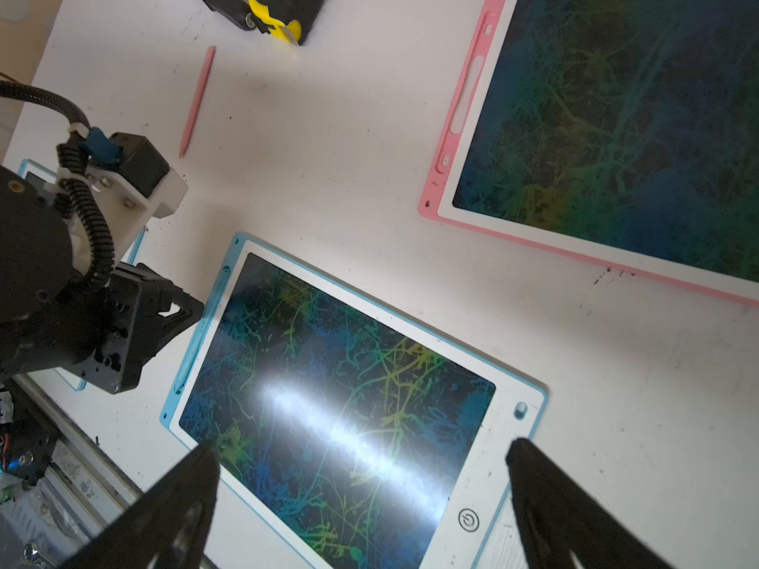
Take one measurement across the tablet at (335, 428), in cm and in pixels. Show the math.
Physical span ≈ 28.1 cm
Edges: (187, 352), (497, 512)
Apparent span = √((497 - 187)² + (512 - 352)²) = 349 px
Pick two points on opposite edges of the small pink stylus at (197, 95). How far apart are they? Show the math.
Physical span ≈ 11.9 cm
Edges: (180, 157), (212, 46)
Apparent span = √((212 - 180)² + (157 - 46)²) = 116 px
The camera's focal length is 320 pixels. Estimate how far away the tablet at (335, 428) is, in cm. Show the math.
Distance = focal length · physical span / apparent span = 320 · 28.1 / 349 = 25.8 cm
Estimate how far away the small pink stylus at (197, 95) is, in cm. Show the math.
Distance = focal length · physical span / apparent span = 320 · 11.9 / 116 = 32.8 cm
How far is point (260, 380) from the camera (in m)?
0.274
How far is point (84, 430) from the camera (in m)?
0.348
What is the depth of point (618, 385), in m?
0.192
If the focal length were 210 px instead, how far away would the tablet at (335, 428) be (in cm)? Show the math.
Distance = focal length · physical span / apparent span = 210 · 28.1 / 349 = 16.9 cm
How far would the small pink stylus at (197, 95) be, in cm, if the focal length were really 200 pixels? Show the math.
Distance = focal length · physical span / apparent span = 200 · 11.9 / 116 = 20.5 cm
